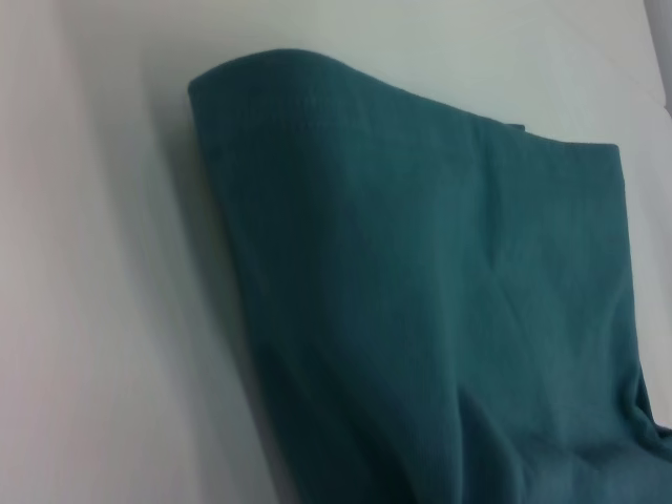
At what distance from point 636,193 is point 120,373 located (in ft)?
1.60

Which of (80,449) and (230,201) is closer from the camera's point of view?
(80,449)

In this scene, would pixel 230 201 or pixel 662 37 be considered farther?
pixel 662 37

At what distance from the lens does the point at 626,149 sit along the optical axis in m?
0.54

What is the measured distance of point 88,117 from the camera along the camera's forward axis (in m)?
0.17

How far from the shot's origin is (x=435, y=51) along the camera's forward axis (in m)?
0.33

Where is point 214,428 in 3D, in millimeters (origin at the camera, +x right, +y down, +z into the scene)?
(-32, 47, 177)

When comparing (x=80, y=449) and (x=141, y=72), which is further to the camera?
(x=141, y=72)

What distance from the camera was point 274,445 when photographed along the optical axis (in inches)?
7.49

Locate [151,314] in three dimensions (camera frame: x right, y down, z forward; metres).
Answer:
(-0.047, 0.015, 0.170)

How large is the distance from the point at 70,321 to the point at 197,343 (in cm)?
3.7

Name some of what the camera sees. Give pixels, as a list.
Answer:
- folded blue shirt (441, 293)

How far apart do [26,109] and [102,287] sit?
0.154 feet

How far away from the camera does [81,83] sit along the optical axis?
0.17m

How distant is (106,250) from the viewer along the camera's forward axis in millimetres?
165

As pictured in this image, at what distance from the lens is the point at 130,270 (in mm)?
169

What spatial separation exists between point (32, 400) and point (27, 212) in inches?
1.72

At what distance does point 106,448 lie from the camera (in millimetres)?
153
